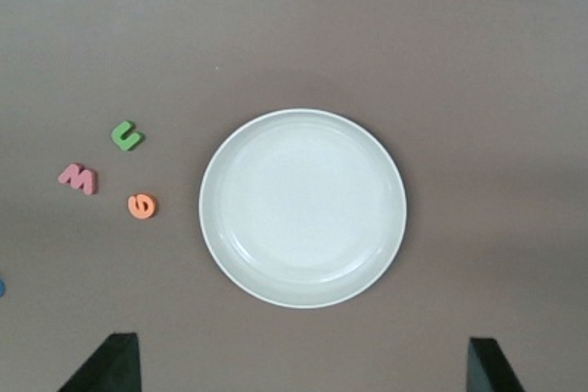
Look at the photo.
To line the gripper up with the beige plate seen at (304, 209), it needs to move 1.0 inches to the left.
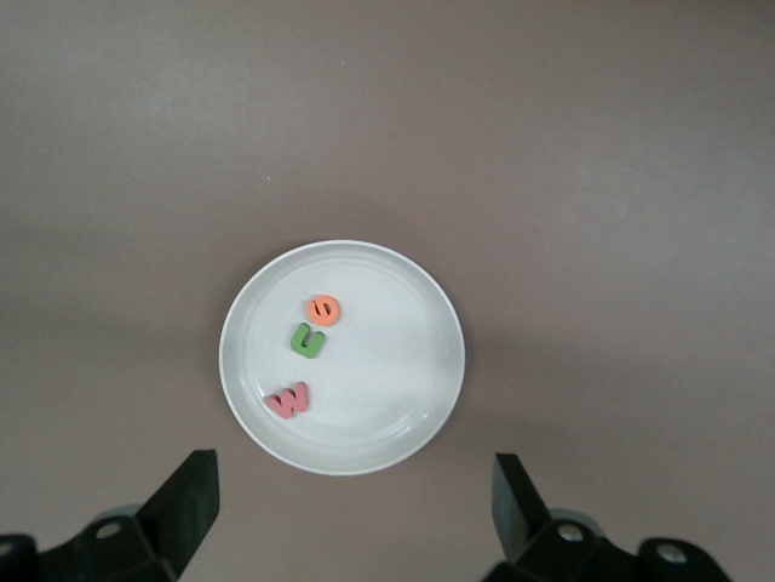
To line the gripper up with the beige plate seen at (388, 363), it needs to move 0.4 inches to the right.
